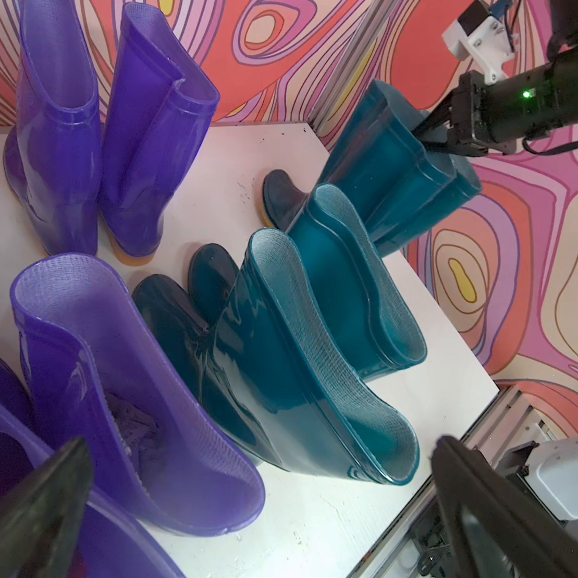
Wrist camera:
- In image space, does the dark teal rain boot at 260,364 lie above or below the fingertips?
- above
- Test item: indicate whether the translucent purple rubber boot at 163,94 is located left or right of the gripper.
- left
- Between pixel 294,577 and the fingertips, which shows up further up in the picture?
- the fingertips
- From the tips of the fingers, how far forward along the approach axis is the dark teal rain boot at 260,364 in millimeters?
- 126 millimetres
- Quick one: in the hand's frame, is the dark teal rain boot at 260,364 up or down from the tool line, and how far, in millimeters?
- down by 84 millimetres
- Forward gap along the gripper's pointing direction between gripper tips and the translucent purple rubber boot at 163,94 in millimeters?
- 302 millimetres
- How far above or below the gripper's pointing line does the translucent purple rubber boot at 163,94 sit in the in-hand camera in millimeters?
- up by 70 millimetres
